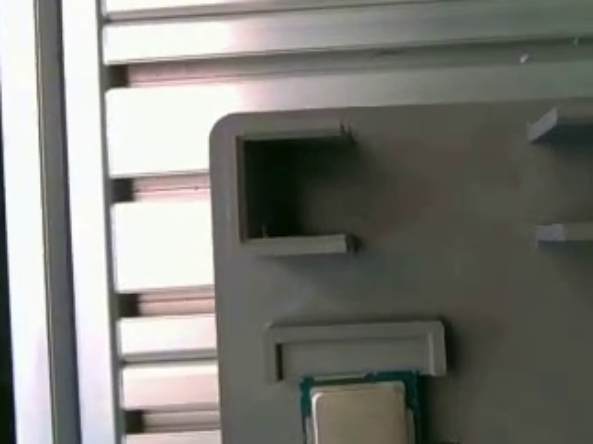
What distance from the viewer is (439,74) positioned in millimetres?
246

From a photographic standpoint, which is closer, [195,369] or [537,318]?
[537,318]

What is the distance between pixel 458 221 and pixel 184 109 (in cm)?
10.2

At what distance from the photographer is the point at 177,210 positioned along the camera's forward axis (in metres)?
0.258

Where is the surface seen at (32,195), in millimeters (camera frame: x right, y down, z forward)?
(-91, -9, 264)

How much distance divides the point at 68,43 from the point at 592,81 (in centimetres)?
18.3

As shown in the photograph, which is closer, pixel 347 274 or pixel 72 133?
pixel 347 274

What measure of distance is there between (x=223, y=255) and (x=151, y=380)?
2.00 inches

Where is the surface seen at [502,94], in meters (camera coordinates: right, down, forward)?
(0.071, -0.044, 0.243)

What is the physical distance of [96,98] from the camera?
0.262m

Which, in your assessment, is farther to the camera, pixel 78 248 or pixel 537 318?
pixel 78 248

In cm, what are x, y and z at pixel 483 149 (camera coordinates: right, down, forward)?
(6.3, -2.4, 23.7)

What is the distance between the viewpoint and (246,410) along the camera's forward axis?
0.811 feet

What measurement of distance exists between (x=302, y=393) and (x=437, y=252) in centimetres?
6.3

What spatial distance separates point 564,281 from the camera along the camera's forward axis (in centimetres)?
23.3

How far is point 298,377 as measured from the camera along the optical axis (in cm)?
23.6

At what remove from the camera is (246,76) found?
25.7cm

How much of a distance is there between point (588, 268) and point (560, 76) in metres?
0.067

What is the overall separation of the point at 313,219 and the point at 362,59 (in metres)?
0.059

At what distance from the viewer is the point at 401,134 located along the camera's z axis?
0.792 ft

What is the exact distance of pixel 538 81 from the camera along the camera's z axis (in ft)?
0.792
